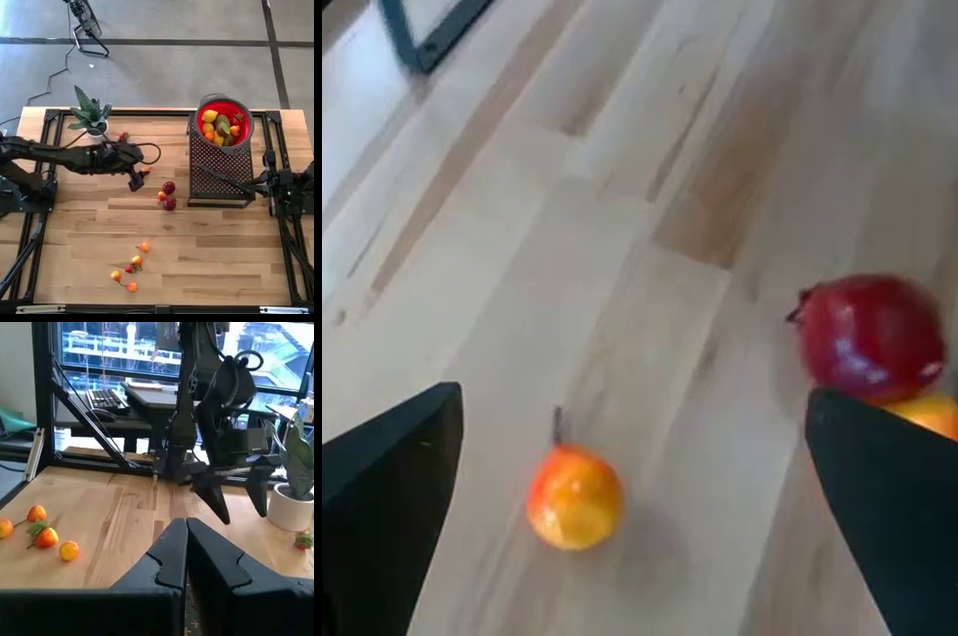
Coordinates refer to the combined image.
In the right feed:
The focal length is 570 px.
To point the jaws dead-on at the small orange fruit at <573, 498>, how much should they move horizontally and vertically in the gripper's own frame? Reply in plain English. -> The alignment correction needed for the small orange fruit at <573, 498> in the gripper's own frame is 1.4 cm to the left and 5.7 cm down.
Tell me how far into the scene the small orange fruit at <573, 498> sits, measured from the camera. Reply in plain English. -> The camera is separated from the small orange fruit at <573, 498> by 17.8 cm.
